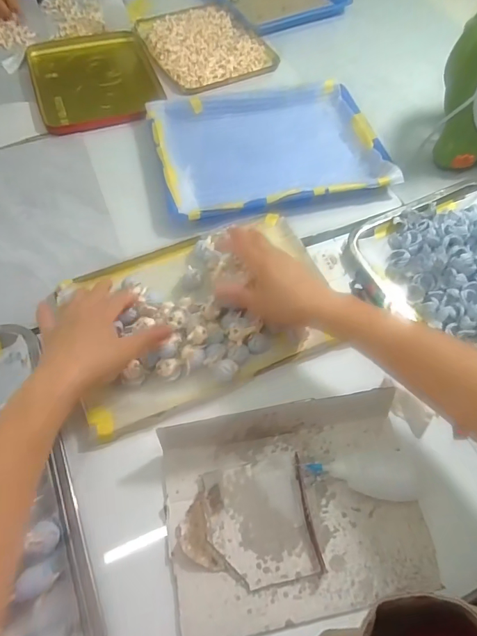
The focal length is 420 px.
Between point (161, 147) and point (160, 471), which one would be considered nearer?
point (160, 471)

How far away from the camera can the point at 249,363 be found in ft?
1.530

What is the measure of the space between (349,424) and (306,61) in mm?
651

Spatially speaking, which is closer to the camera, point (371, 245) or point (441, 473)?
point (441, 473)

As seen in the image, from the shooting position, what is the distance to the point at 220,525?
1.287ft

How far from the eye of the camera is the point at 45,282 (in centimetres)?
52.5

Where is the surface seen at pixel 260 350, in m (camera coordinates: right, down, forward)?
(0.025, 0.036, 0.469)

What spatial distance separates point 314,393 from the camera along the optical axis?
1.473 feet

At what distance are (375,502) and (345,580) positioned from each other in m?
0.073

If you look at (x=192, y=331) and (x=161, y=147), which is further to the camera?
(x=161, y=147)

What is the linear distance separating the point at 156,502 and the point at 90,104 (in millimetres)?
643

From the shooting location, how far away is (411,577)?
0.377m

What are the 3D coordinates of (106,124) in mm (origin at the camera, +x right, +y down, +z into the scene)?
(-216, -320, 691)

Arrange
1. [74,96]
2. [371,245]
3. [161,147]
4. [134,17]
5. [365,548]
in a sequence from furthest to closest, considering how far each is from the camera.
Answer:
[134,17] > [74,96] > [161,147] > [371,245] > [365,548]

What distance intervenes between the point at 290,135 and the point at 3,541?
24.89 inches

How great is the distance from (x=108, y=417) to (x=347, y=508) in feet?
0.824

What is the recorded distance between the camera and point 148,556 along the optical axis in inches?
14.97

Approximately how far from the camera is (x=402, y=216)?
564 millimetres

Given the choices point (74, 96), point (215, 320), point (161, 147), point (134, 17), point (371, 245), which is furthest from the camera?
point (134, 17)

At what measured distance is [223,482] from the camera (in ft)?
1.344

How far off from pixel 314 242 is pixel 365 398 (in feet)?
0.793

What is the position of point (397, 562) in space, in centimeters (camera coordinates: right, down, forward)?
(14.4, 22.0, 38.3)

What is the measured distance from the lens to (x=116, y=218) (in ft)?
1.925
